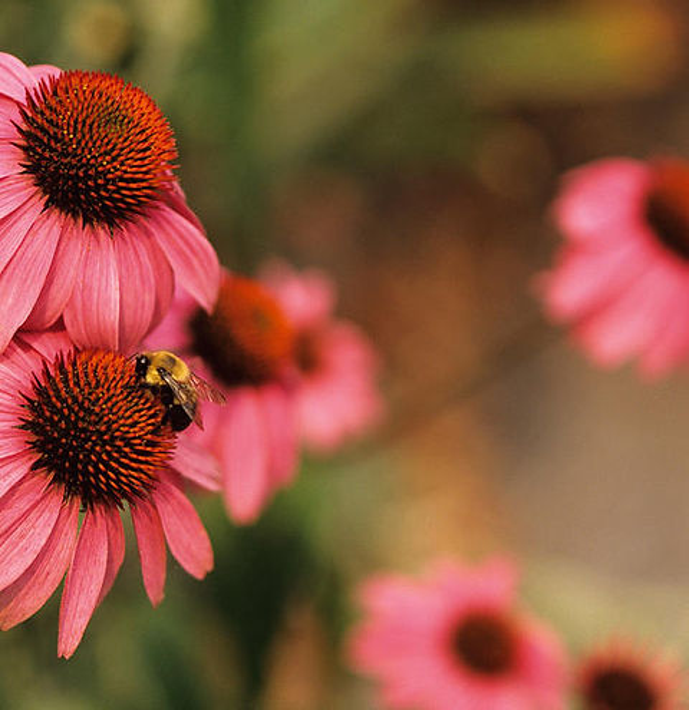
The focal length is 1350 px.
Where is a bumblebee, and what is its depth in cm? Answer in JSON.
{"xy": [175, 387], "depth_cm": 25.9}
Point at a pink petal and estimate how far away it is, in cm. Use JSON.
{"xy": [83, 583], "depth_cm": 23.3}
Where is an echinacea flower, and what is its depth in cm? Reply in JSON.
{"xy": [244, 385], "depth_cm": 36.9}
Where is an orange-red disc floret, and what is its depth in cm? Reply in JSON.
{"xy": [95, 147], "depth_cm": 26.1}
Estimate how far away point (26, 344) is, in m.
0.246
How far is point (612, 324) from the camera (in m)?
0.487
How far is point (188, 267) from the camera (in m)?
0.256
